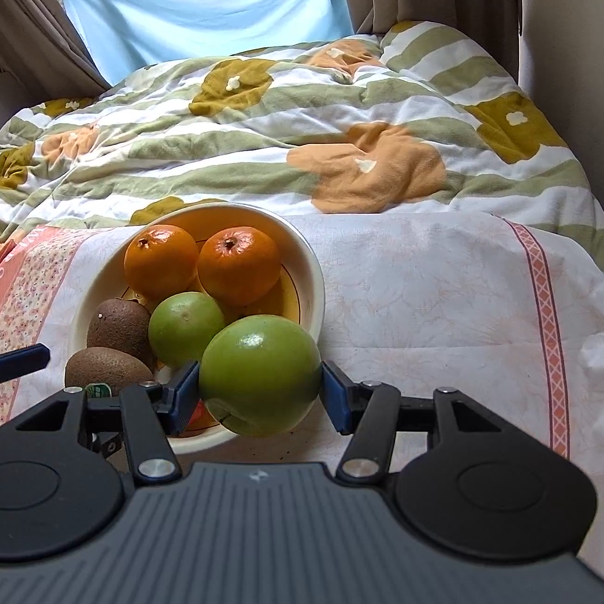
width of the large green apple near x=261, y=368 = 0.045 m
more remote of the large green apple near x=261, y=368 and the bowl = The bowl
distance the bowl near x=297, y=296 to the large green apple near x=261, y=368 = 0.131 m
